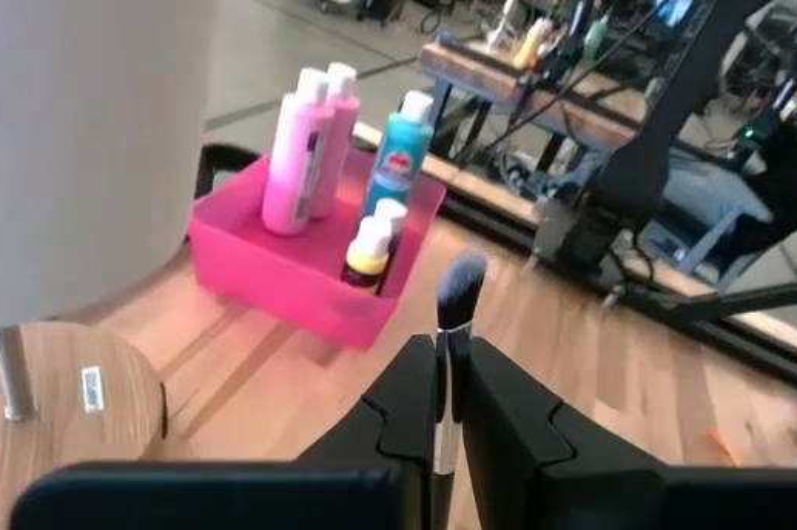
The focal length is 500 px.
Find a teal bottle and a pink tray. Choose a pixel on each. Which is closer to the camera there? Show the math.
Teal bottle: pixel (403, 151), depth: about 50.4 cm
Pink tray: pixel (272, 270), depth: about 39.7 cm
Comparison: 39.7 < 50.4
Closer: pink tray
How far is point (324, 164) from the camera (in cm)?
50.4
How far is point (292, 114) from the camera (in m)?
0.450
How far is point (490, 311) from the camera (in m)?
0.541
